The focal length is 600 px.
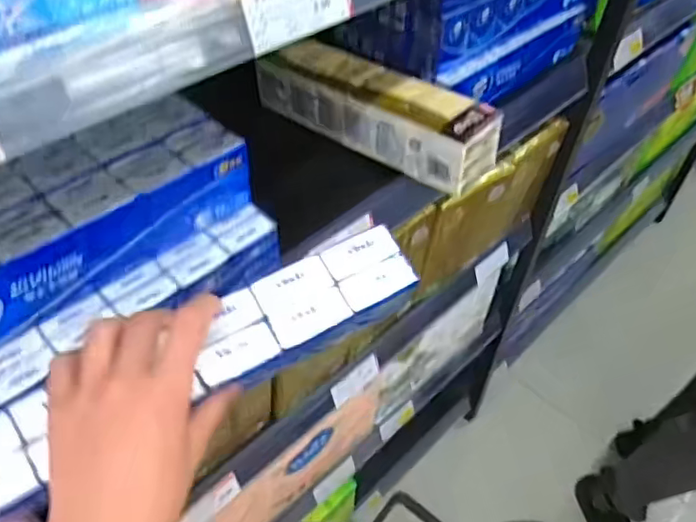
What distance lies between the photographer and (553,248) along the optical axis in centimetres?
141.9

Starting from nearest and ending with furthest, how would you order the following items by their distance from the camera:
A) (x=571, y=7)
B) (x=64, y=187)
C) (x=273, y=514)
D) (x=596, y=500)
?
(x=64, y=187), (x=571, y=7), (x=273, y=514), (x=596, y=500)

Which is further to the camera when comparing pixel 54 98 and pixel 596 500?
pixel 596 500

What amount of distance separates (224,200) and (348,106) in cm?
22.7

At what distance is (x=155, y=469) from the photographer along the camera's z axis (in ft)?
1.07

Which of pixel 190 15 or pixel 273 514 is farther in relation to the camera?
pixel 273 514

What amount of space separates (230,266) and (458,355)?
835mm

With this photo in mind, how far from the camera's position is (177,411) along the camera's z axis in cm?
33.9

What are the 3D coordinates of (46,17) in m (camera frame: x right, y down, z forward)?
(-0.161, -0.130, 0.321)

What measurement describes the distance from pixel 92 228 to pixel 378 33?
0.47 metres

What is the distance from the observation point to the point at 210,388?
37.7 cm

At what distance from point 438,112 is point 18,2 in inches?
17.25

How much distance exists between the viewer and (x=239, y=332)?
392 millimetres

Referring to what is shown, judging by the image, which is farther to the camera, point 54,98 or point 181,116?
point 181,116

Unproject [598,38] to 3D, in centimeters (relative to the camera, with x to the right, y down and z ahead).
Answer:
(35.7, -31.7, 85.4)

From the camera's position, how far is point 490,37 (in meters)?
0.75

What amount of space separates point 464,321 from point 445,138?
2.044ft

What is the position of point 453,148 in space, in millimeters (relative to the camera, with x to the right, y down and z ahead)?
(110, -117, 620)

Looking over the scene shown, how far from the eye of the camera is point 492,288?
1203mm

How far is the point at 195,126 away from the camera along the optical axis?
534 millimetres

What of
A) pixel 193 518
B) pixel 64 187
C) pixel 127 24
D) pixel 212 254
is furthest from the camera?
pixel 193 518

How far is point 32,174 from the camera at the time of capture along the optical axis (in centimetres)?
48.8

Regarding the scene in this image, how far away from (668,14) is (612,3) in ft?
1.10
